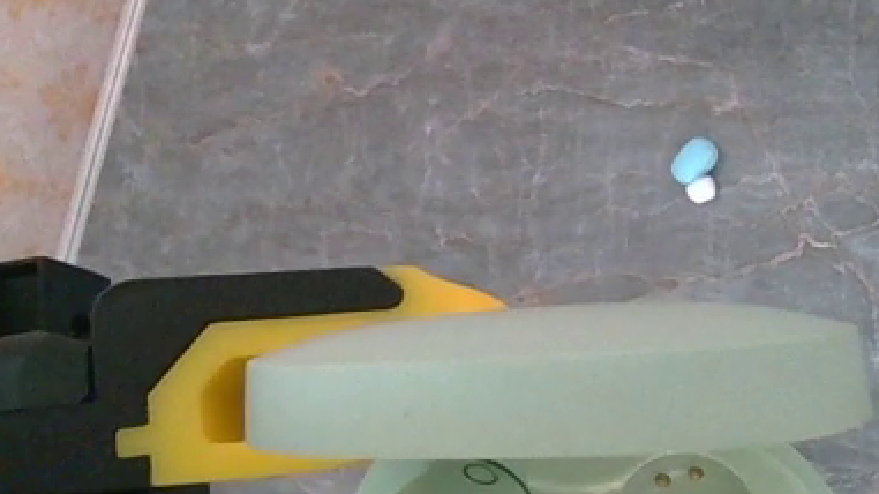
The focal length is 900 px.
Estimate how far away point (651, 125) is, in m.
0.40
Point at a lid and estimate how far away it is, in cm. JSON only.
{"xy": [587, 377], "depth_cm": 6.6}
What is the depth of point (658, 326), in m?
0.08
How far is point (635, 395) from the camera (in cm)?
6.6
